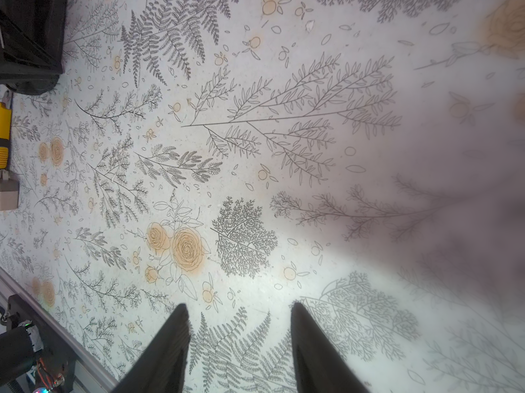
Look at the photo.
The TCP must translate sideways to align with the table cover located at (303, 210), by 0.047 m right.
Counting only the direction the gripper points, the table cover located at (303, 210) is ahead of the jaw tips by 0.074 m.
